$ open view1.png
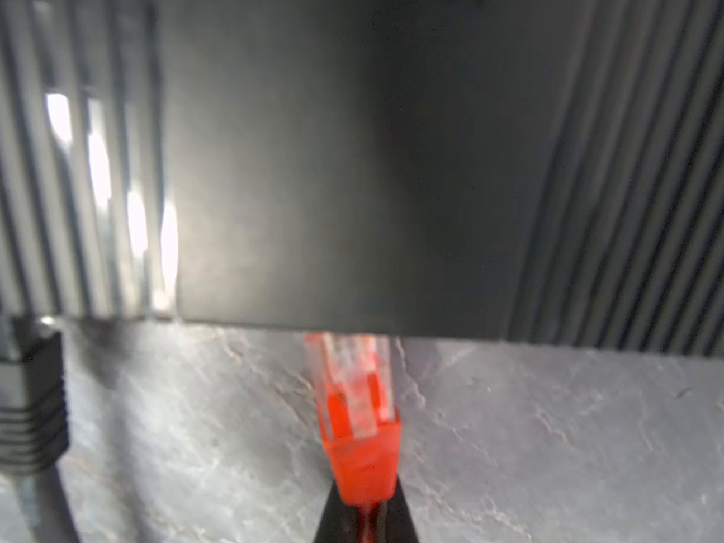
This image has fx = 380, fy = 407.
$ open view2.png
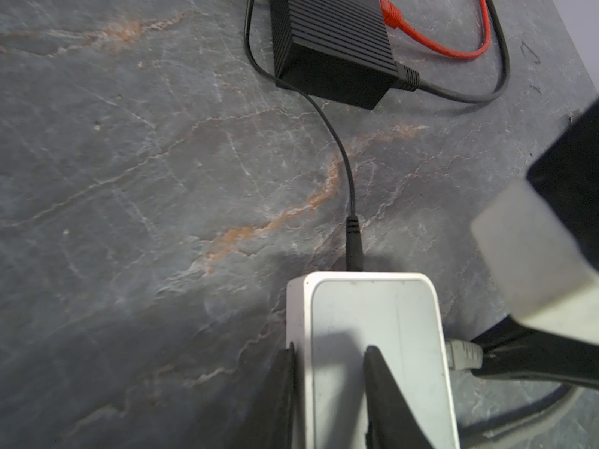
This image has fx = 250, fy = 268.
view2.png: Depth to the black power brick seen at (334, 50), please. 12.7 cm
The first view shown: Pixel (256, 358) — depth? 7.9 cm
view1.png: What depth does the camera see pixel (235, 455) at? 8.9 cm
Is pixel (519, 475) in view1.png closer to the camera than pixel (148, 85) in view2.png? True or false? True
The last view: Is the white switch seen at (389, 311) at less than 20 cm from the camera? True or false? True
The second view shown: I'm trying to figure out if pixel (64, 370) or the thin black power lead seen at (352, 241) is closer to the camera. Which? Pixel (64, 370)
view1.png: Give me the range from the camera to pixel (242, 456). 8.9 cm
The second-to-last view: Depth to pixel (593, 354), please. 8.5 cm
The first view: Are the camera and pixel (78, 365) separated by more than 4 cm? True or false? True
